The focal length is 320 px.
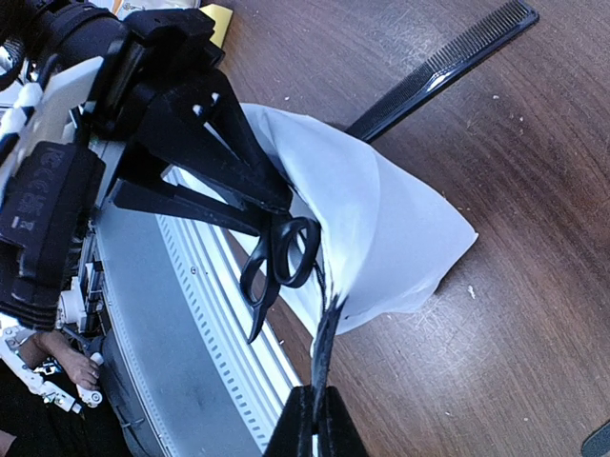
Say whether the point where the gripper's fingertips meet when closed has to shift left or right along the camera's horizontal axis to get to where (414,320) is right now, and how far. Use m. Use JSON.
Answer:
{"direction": "right", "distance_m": 0.071}

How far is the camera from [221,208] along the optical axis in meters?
0.152

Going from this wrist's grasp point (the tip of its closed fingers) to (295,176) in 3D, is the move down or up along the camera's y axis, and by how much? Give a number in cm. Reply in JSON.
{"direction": "up", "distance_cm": 7.3}

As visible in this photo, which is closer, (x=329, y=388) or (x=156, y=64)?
(x=329, y=388)

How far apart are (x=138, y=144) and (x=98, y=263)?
0.755 m

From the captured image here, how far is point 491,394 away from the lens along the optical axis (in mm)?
174

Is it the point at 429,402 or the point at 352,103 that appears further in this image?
the point at 352,103

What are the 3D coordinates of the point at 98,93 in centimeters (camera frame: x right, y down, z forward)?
(-8.3, -5.2, 10.1)

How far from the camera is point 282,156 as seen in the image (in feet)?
0.432

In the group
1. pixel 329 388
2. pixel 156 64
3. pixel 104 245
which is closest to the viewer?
pixel 329 388

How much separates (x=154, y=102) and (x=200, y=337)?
0.354m

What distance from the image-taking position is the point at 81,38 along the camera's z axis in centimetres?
9.9

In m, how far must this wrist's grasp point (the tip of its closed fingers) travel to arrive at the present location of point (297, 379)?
0.215

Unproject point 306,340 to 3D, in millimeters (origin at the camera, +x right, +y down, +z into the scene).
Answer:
(-3, 102, 277)

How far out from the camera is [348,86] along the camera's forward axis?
0.239 metres

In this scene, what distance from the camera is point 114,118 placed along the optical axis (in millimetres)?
108

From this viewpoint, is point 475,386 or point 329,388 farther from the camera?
point 475,386

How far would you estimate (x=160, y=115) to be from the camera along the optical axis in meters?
0.106

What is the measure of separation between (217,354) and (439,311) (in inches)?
10.98

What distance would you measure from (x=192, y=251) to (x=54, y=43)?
12.54 inches

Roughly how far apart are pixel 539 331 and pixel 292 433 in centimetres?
17.2

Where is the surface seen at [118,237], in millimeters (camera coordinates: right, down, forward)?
(-400, 23, 598)

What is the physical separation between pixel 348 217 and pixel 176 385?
49.8cm

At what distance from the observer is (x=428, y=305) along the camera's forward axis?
205 millimetres

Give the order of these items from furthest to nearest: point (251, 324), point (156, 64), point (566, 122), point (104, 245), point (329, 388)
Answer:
point (104, 245) → point (251, 324) → point (566, 122) → point (156, 64) → point (329, 388)

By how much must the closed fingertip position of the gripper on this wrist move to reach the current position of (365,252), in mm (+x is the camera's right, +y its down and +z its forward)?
(15, -47, 3)

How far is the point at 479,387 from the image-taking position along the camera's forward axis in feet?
0.589
